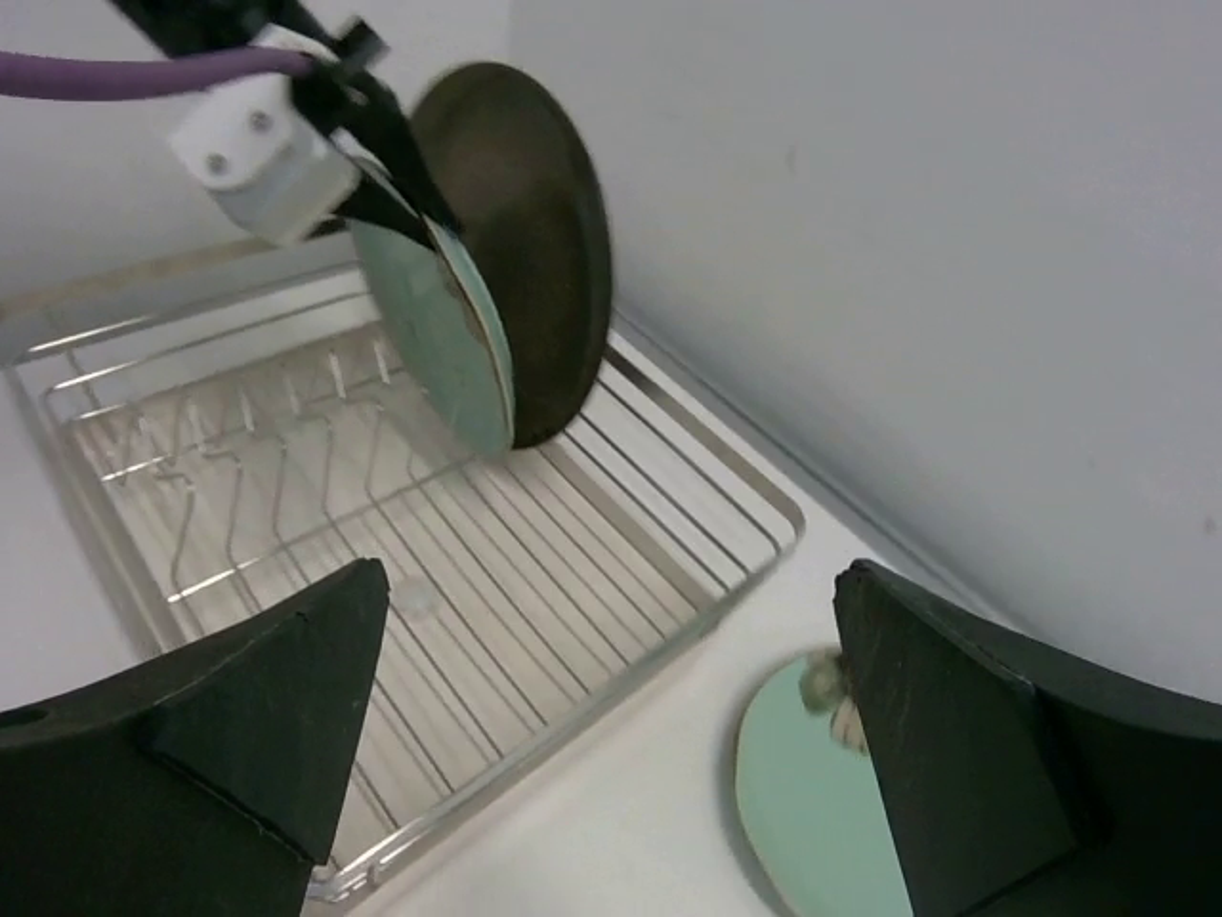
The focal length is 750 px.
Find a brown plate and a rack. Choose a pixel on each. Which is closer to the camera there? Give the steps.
Brown plate: at (506, 157), depth ≈ 44.7 cm
Rack: at (243, 444), depth ≈ 52.9 cm
Comparison: 44.7 < 52.9
Closer: brown plate
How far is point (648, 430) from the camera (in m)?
0.629
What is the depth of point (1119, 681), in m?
0.086
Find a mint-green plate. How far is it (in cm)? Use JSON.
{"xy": [808, 797], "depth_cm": 44.5}
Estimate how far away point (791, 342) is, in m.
0.675
